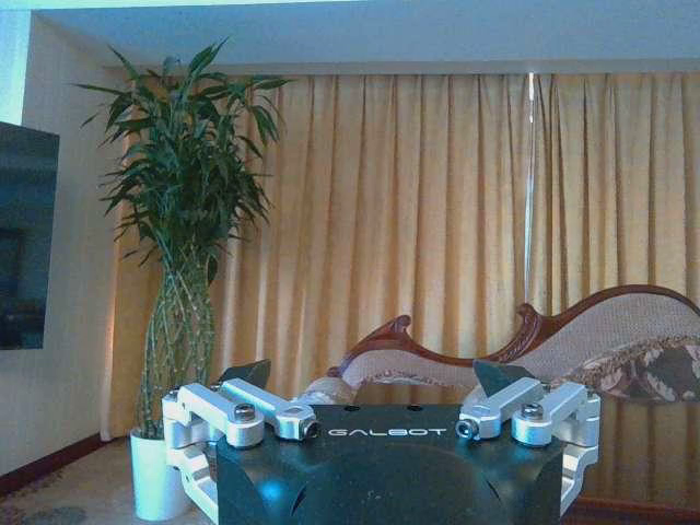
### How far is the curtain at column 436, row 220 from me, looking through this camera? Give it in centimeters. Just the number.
250.4

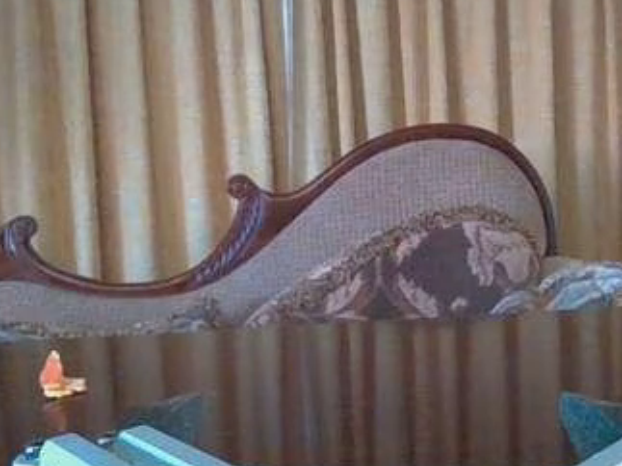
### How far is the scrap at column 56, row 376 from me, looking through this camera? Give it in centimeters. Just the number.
54.7

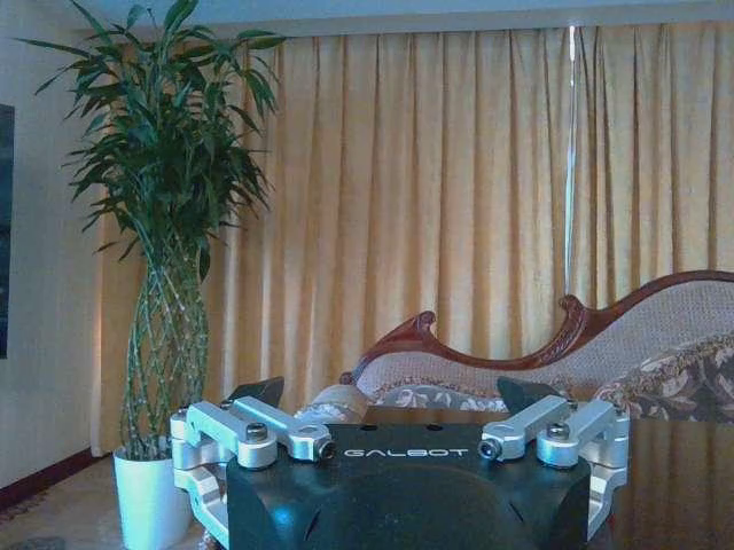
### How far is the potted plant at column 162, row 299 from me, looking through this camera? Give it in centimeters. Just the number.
173.5

